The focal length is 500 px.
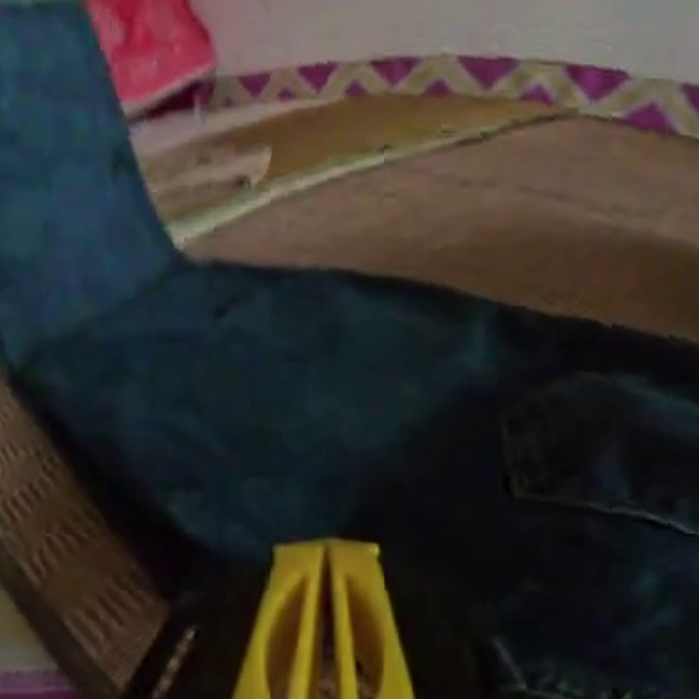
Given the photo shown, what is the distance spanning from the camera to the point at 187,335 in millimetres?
399

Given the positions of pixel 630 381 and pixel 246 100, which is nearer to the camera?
pixel 630 381

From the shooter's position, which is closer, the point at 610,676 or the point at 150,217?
the point at 610,676

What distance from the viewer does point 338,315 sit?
396 millimetres

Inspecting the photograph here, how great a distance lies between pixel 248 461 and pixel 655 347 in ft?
0.883

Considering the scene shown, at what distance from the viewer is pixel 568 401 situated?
0.854ft

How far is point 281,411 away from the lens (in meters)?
0.305

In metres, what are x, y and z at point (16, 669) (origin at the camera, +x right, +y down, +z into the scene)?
(-0.180, 0.152, 0.192)

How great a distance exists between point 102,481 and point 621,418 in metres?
0.296

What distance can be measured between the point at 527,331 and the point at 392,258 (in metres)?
0.192

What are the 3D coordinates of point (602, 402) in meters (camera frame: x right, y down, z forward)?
(0.130, 0.020, 0.246)

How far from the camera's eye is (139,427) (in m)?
0.306

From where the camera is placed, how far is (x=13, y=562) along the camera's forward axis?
9.73 inches

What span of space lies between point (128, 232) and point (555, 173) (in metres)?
0.643

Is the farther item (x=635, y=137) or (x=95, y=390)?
(x=635, y=137)

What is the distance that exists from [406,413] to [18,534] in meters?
0.255

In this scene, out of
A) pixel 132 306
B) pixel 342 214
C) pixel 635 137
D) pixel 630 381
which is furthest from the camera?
pixel 635 137

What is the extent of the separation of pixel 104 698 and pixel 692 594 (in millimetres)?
259

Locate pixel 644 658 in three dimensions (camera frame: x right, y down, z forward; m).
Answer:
(0.110, 0.101, 0.140)

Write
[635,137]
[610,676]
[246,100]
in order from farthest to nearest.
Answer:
[246,100] → [635,137] → [610,676]

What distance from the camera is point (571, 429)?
23.9 cm

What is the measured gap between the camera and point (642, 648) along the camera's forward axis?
0.142 metres

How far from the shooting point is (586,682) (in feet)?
0.461
